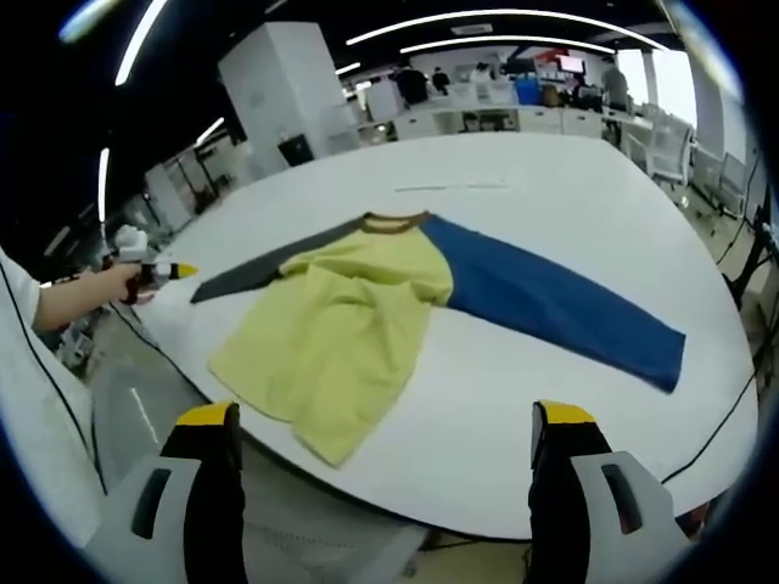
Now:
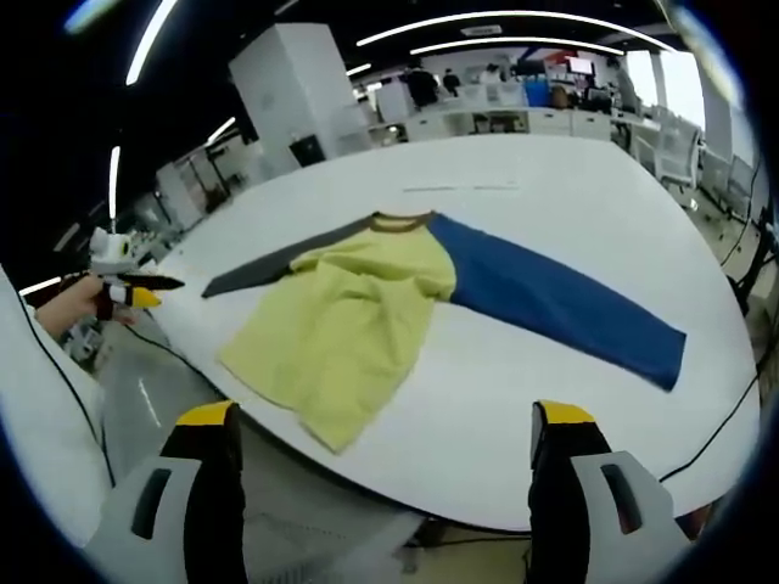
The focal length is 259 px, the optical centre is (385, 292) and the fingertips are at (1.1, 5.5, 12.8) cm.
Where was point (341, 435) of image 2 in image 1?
[339, 448]
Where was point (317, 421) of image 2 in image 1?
[313, 434]
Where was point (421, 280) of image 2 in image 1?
[417, 284]
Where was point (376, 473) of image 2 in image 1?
[375, 483]
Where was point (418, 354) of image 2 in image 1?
[415, 361]
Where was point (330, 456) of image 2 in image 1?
[328, 470]
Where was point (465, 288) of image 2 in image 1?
[462, 292]
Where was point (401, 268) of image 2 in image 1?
[395, 271]
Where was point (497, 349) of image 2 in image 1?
[496, 355]
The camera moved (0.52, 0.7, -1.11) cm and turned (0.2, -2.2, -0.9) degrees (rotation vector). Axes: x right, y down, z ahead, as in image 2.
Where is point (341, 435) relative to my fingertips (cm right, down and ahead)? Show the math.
In image 1: (339, 448)
Lens distortion: too large to triangulate
Depth by eye ≈ 21.4 cm
Right of the camera ≈ -4.1 cm
Down from the camera ≈ 13.4 cm
From the fingertips = (right, down, depth) − fingertips = (-4.1, 13.4, 21.4) − (1.1, 5.5, 12.8) = (-5.2, 7.9, 8.6) cm
Between the fingers? no
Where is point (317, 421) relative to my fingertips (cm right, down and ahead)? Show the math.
In image 1: (313, 434)
Lens distortion: too large to triangulate
Depth by eye ≈ 22.5 cm
Right of the camera ≈ -6.7 cm
Down from the camera ≈ 12.7 cm
From the fingertips = (right, down, depth) − fingertips = (-6.7, 12.7, 22.5) − (1.1, 5.5, 12.8) = (-7.8, 7.2, 9.7) cm
Between the fingers? no
